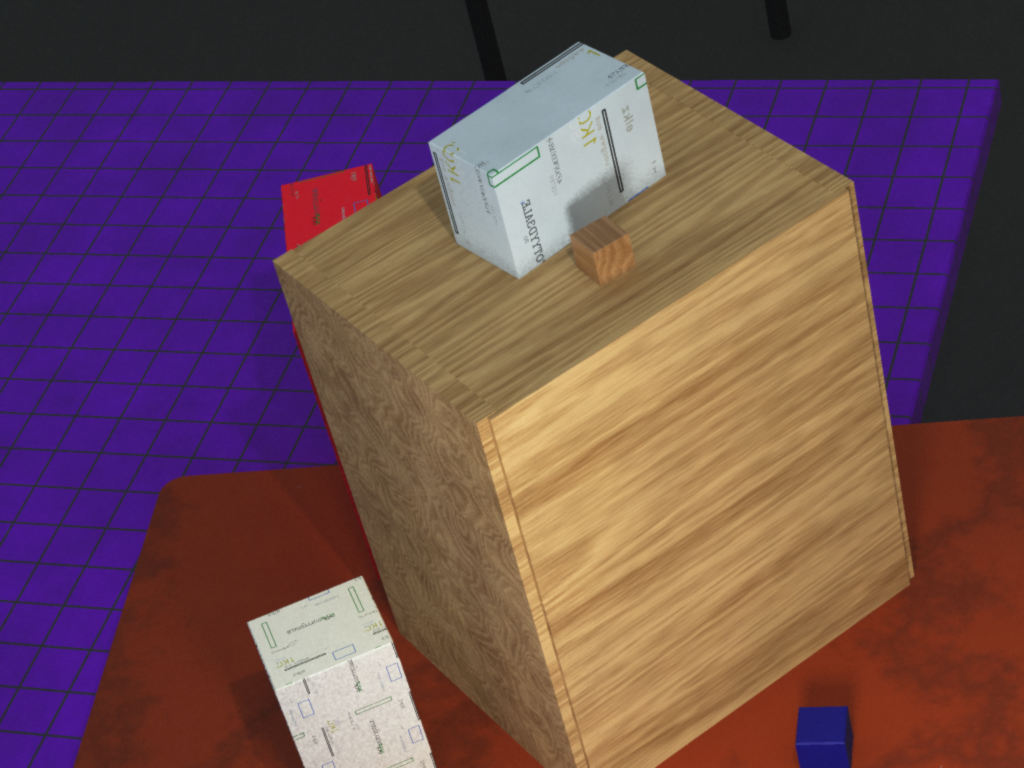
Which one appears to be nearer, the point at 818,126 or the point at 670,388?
the point at 670,388

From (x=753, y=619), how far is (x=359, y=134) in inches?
30.37

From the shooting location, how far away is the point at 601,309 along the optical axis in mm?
1477

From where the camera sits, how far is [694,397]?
1.514 metres

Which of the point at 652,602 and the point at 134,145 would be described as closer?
the point at 652,602

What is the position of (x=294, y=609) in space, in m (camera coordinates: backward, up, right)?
(-1.634, -0.141, -0.136)

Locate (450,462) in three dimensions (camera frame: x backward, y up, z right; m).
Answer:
(-1.498, -0.045, -0.035)

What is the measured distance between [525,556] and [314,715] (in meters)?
0.200

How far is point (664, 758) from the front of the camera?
1652 millimetres

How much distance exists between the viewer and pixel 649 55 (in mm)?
3447

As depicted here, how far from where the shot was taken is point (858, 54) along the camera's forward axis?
3.350 metres

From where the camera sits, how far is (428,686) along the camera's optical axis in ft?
5.721

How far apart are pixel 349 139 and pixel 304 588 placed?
547 mm

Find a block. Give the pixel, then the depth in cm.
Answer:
(824, 737), 159.9 cm

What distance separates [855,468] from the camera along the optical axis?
1633mm

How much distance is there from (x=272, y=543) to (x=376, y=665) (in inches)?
11.89

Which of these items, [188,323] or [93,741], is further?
[188,323]

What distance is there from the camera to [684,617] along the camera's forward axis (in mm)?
1600
